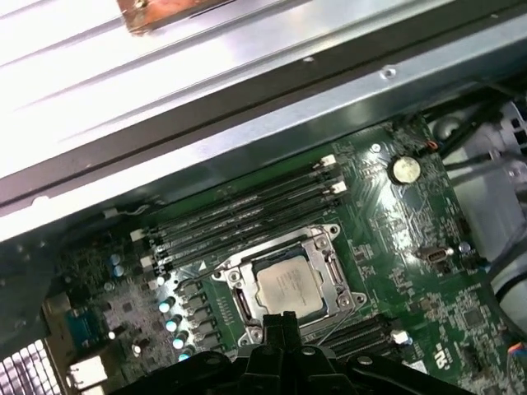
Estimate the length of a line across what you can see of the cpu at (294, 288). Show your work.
Actual size: about 4.4 cm
Edges: (259, 300), (316, 281)
Size in pixels = sqrt((316 - 259)^2 + (300 - 281)^2) = 60 px
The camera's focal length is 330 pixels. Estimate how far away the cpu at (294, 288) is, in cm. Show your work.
Distance = focal length * actual size / size in pixels = 330 * 4.4 / 60 = 24.2 cm
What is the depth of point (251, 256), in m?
0.246
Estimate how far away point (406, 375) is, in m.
0.099
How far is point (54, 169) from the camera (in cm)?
10.0
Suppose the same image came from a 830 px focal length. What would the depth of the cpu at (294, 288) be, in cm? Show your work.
Distance = focal length * actual size / size in pixels = 830 * 4.4 / 60 = 60.9 cm
